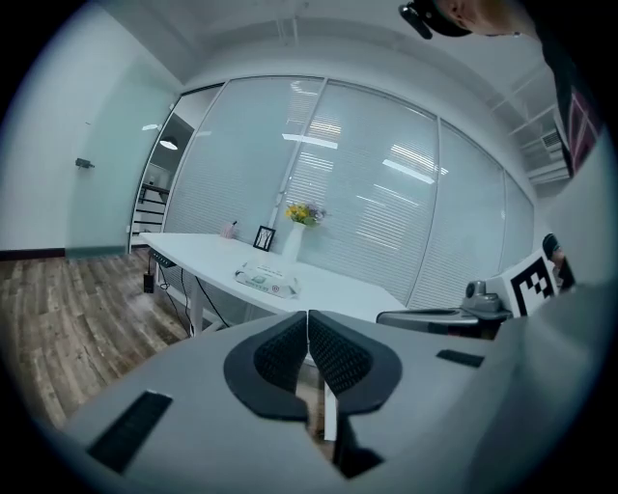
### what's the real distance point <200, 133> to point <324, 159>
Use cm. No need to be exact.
Roughly 130 cm.

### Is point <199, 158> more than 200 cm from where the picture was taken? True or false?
false

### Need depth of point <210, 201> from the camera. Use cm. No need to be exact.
Close to 104 cm.

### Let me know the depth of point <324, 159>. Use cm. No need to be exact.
Its depth is about 95 cm.

